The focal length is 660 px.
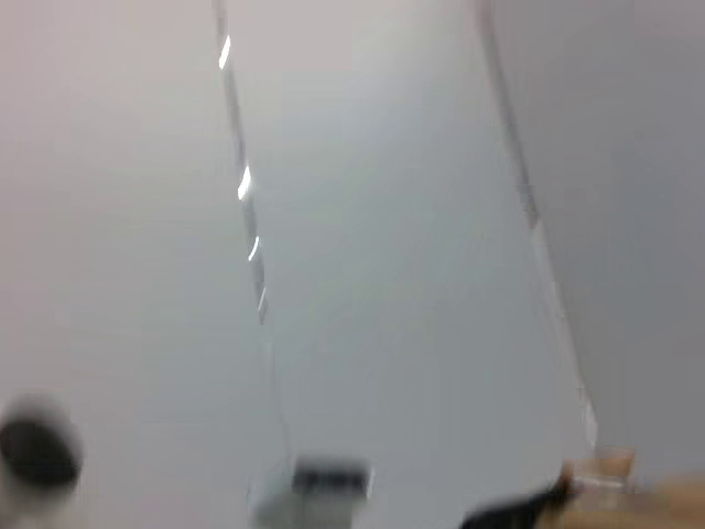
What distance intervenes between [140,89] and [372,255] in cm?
37.4

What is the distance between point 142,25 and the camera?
0.896 metres

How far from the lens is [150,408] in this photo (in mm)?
805

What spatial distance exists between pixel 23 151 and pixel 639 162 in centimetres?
74.9

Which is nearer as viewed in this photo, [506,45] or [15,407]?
[15,407]

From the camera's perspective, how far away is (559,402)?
2.903 feet

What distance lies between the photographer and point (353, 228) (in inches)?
35.63

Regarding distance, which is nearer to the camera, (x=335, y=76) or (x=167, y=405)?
(x=167, y=405)

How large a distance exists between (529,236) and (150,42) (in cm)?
57.9

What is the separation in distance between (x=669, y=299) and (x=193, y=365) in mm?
568

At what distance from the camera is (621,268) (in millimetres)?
818

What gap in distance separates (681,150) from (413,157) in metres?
0.346

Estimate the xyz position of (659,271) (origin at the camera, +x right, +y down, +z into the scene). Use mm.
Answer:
(345, 7, 776)

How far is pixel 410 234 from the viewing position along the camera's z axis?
91.6 centimetres

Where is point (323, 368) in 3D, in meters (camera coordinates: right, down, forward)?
(-0.047, 0.131, 0.851)

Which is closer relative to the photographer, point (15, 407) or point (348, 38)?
point (15, 407)

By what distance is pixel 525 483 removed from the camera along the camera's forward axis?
33.48 inches

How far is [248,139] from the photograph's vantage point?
0.911 metres

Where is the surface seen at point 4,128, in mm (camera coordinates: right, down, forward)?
(-442, -171, 839)

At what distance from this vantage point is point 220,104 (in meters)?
0.915

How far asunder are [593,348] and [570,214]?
6.94 inches
